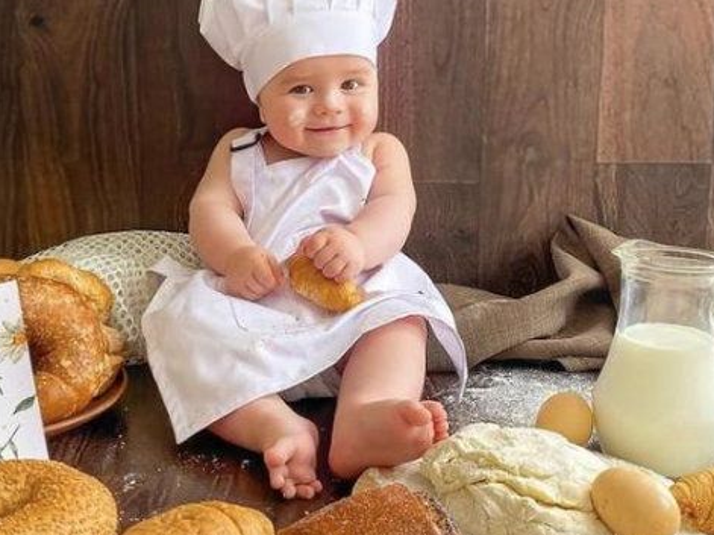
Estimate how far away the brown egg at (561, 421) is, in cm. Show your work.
Edges: (539, 408), (593, 432)
Real size ~ 6.4 cm
Size in the image = sqrt((593 - 539)**2 + (432 - 408)**2) = 59 px
Focal length ~ 1090 px
Depth = focal length * real size / size in the image = 1090 * 6.4 / 59 = 118.2 cm
